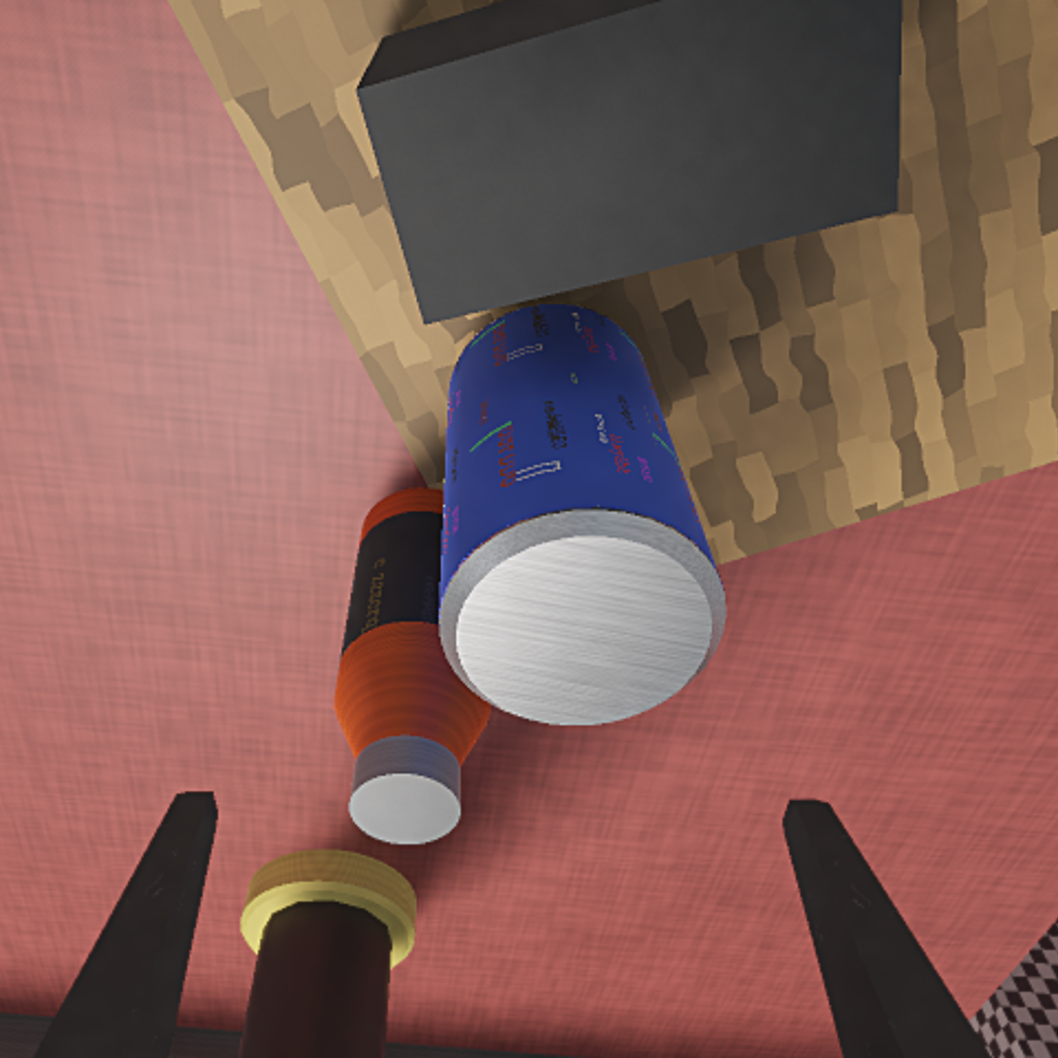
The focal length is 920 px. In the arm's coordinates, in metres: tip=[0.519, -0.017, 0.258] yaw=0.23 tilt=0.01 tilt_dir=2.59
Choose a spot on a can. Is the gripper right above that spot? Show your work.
Can: at (569, 525)
Going straight down, the gripper lands at: (482, 263)
Gap right in the image ≈ 0.017 m
Gap up in the image ≈ -0.014 m
Image right, in the arm's axes = (cos(yaw), sin(yaw)) = (cos(0.23), sin(0.23)) = (0.974, 0.228)
Image up, in the arm's axes = (-sin(yaw), cos(yaw)) = (-0.228, 0.974)
Move = gap right × image right + gap up × image up = 0.017 × (0.974, 0.228) + (-0.014) × (-0.228, 0.974) = (0.020, -0.010) m
Target = tip + move = (0.519, -0.017) + (0.020, -0.010) = (0.539, -0.027) m
Length of the move = √(0.020² + (-0.010)²) = 0.022 m
Lined up (within 0.02 m)? 0.022 ≥ 0.02, so no
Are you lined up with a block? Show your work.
Block: at (627, 137)
Going straight down, the gripper lands at: (482, 263)
Gap right in the image ≈ 0.029 m
Gap up in the image ≈ 0.053 m
Image right, in the arm's axes = (cos(yaw), sin(yaw)) = (cos(0.23), sin(0.23)) = (0.974, 0.228)
Image up, in the arm's axes = (-sin(yaw), cos(yaw)) = (-0.228, 0.974)
Move = gap right × image right + gap up × image up = 0.029 × (0.974, 0.228) + 0.053 × (-0.228, 0.974) = (0.016, 0.058) m
Target = tip + move = (0.519, -0.017) + (0.016, 0.058) = (0.535, 0.041) m
Length of the move = √(0.016² + 0.058²) = 0.060 m
Lined up (within 0.02 m)? 0.060 ≥ 0.02, so no
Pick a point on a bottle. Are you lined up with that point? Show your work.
Bottle: at (404, 679)
Going straight down, the gripper lands at: (482, 263)
Gap right in the image ≈ -0.021 m
Gap up in the image ≈ -0.086 m
Image right, in the arm's axes = (cos(yaw), sin(yaw)) = (cos(0.23), sin(0.23)) = (0.974, 0.228)
Image up, in the arm's axes = (-sin(yaw), cos(yaw)) = (-0.228, 0.974)
Move = gap right × image right + gap up × image up = -0.021 × (0.974, 0.228) + (-0.086) × (-0.228, 0.974) = (-0.001, -0.089) m
Target = tip + move = (0.519, -0.017) + (-0.001, -0.089) = (0.518, -0.106) m
Length of the move = √((-0.001)² + (-0.089)²) = 0.089 m
Lined up (within 0.02 m)? 0.089 ≥ 0.02, so no
